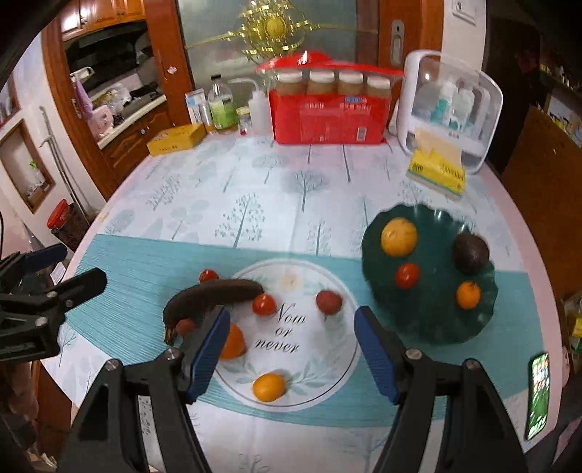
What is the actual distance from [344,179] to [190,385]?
42.8cm

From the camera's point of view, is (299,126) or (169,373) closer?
(169,373)

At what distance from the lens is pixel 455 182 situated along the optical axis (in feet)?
1.15

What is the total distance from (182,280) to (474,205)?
599mm

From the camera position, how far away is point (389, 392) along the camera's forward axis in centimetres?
6.3

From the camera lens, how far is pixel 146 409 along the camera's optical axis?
0.19 metres

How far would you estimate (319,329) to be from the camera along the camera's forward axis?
25.6 centimetres

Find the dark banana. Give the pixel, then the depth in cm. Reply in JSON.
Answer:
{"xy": [213, 297], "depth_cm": 25.7}

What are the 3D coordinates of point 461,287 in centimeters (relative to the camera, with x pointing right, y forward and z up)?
(23.3, 23.8, -5.2)

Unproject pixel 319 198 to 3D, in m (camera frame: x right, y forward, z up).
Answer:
(0.050, 0.389, 0.092)

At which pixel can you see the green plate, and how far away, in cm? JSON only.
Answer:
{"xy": [433, 313], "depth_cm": 24.5}

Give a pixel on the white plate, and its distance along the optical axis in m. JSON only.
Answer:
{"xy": [327, 368], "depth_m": 0.227}

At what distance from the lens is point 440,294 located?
25.9 cm

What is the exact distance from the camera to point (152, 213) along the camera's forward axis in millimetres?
402

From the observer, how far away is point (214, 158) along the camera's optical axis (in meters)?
0.51

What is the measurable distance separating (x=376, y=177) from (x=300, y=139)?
8.10 inches

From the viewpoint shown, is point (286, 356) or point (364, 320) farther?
point (286, 356)

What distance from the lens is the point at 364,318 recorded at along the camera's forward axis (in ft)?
0.33

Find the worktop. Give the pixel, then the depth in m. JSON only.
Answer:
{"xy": [255, 189], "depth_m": 0.415}

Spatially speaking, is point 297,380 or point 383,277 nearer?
point 297,380

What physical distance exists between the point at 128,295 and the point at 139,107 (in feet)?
5.55
